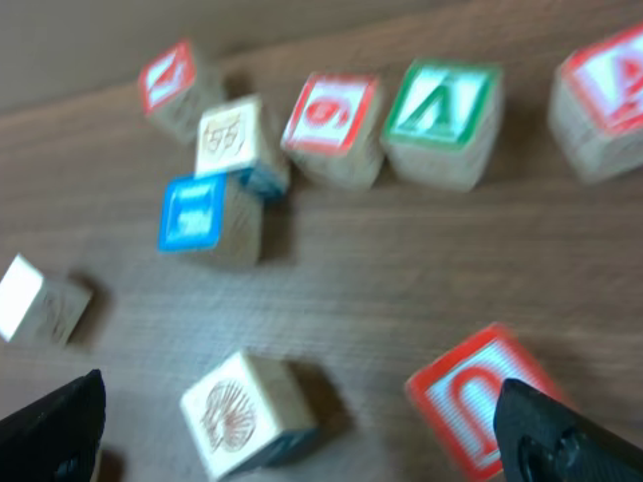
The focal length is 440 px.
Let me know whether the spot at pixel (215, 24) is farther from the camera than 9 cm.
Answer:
yes
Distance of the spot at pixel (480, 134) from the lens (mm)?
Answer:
roughly 146 mm
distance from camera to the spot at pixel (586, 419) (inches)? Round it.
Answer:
roughly 3 in
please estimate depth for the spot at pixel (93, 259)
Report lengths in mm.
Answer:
roughly 229 mm
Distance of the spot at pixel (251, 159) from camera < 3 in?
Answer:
no
